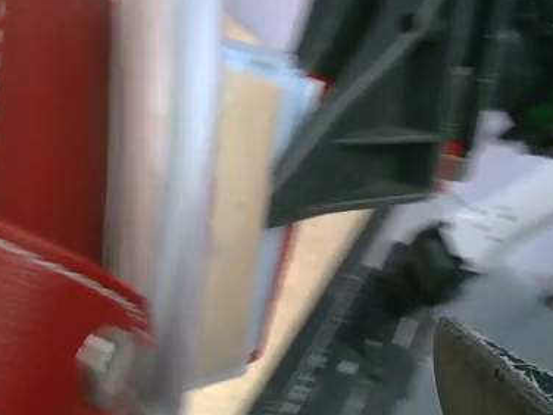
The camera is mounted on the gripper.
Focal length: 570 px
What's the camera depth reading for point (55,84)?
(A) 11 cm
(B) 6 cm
(A)
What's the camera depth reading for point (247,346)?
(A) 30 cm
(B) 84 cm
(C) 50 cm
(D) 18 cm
(D)
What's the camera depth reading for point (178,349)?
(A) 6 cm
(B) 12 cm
(B)
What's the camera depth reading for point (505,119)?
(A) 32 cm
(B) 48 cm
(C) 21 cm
(A)
